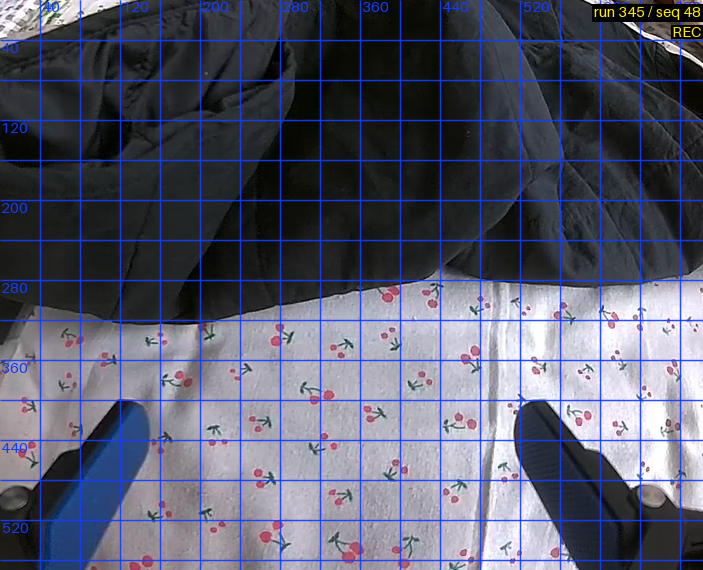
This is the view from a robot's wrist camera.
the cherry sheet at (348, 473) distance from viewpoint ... 19.3 cm
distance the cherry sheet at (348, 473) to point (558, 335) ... 14.5 cm
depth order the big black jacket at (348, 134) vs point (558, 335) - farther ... point (558, 335)
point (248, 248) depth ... 20.6 cm
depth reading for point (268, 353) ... 22.4 cm
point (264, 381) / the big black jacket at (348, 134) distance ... 12.9 cm
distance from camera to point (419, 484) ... 19.1 cm
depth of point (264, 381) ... 21.6 cm
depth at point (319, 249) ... 20.6 cm
